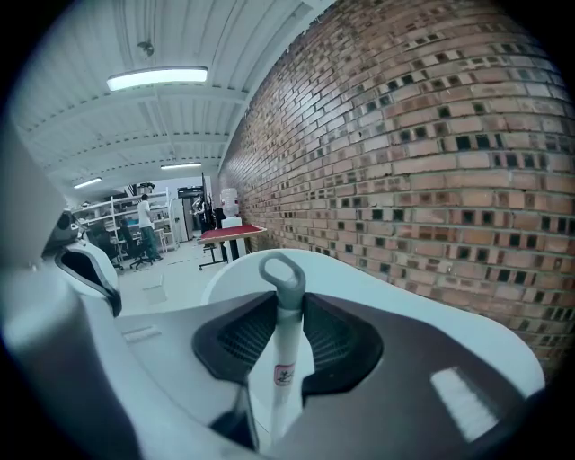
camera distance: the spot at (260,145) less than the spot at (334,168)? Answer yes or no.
no
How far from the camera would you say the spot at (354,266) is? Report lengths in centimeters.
approximately 65 cm
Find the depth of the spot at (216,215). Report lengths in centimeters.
approximately 224 cm
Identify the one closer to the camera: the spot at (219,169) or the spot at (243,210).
the spot at (243,210)
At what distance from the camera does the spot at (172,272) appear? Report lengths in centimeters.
approximately 194 cm
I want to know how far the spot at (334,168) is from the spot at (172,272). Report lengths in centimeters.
approximately 293 cm
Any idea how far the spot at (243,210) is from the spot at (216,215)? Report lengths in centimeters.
approximately 52 cm
